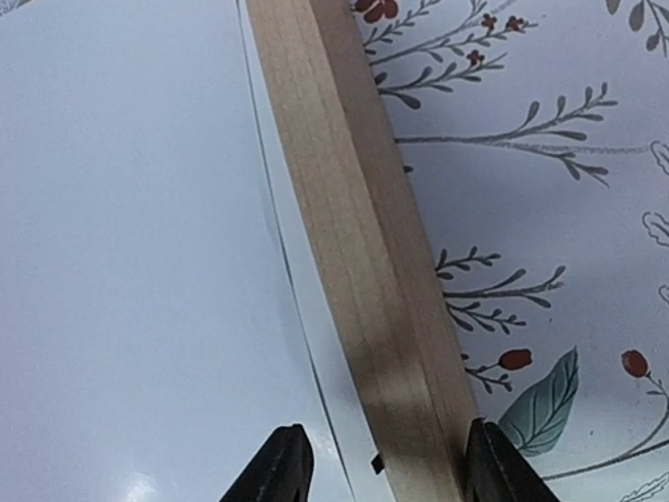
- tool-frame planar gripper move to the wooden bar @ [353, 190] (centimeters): left: 0.6, up: 5.1
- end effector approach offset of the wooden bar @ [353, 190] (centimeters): 2.7
